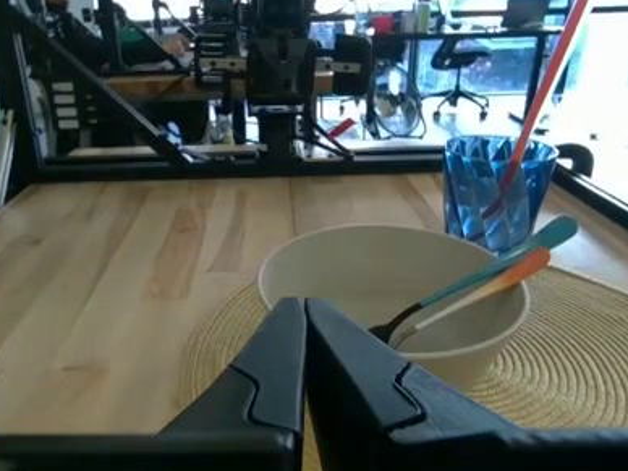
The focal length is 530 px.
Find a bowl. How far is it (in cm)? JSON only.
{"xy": [368, 266], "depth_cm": 41.7}
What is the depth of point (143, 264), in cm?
51.5
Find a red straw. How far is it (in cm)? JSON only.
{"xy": [580, 10], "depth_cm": 29.2}
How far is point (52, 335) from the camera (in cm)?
40.8
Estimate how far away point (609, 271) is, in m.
0.472
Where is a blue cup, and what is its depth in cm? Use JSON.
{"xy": [489, 216], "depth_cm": 42.4}
